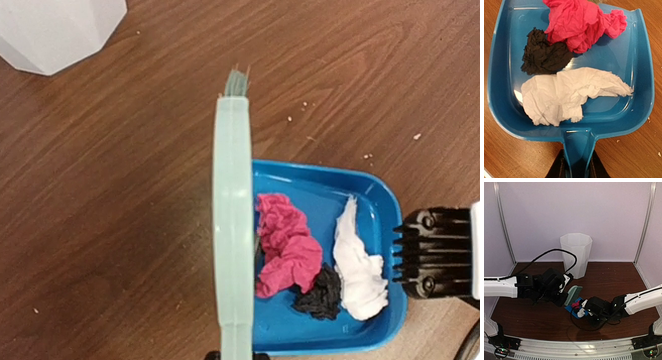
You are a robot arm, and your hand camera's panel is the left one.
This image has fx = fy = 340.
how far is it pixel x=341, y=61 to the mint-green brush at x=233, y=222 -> Close to 292 mm.
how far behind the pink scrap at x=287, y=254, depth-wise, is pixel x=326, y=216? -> Around 44 mm deeper.
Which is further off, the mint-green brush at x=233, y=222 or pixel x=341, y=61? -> Pixel x=341, y=61, by depth.
